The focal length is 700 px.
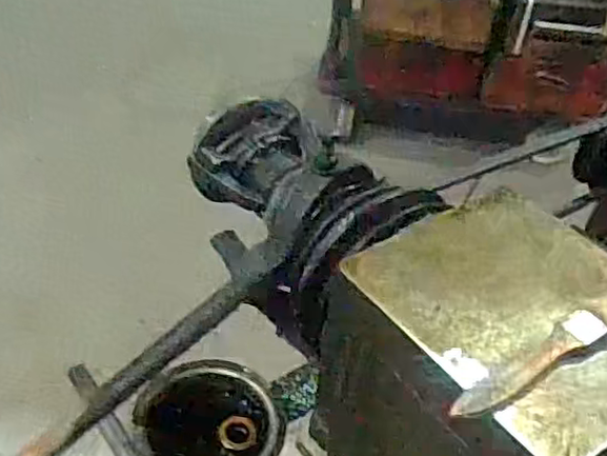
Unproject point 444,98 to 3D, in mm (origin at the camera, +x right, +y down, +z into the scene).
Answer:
(431, -396, 2206)

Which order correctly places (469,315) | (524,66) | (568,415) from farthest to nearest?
(524,66), (469,315), (568,415)

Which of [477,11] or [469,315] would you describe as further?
[477,11]

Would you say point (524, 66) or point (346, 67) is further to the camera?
point (346, 67)

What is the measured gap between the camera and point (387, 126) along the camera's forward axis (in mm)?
2300

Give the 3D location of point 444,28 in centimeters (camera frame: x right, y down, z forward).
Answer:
(42.0, -59.4, 215.9)

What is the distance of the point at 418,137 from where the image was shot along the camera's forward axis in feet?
7.43

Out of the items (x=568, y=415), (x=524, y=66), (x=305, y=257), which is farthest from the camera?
(x=524, y=66)

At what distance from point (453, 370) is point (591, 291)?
0.371 ft

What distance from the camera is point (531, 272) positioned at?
441 mm

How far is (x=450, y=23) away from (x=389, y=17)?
0.621 feet

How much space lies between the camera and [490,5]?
2.09m

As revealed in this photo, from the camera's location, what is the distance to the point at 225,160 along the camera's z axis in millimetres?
584

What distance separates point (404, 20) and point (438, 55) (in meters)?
0.15

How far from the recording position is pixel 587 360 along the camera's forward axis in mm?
386

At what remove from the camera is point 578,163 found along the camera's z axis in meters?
0.78

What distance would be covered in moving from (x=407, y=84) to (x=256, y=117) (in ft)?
5.65

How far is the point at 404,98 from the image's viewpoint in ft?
7.40

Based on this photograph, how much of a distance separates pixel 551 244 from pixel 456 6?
5.993ft

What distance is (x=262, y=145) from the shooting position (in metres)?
0.60

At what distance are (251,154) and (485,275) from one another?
23.6 cm

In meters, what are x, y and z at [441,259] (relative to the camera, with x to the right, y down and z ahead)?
(0.086, 0.020, 0.444)

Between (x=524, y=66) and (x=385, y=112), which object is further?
(x=385, y=112)
